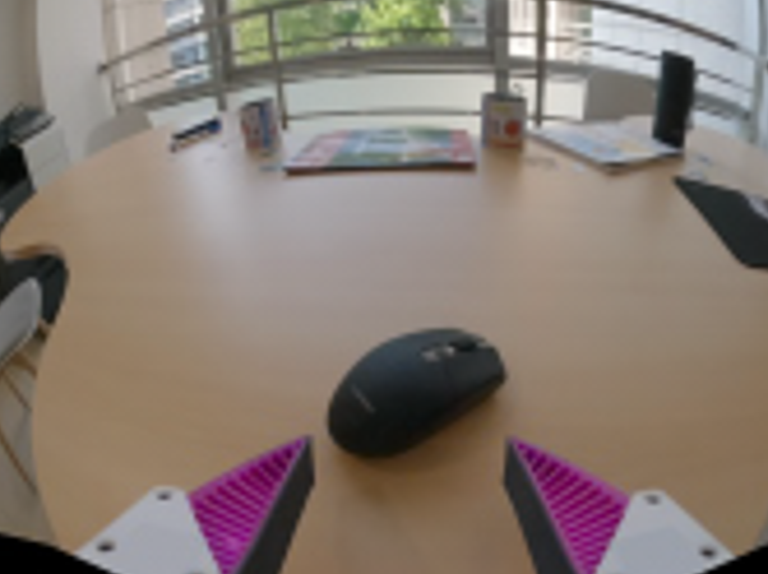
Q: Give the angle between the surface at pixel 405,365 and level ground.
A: 4°
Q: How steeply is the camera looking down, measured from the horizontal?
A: 37°
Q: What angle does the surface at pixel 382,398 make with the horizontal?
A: 22°
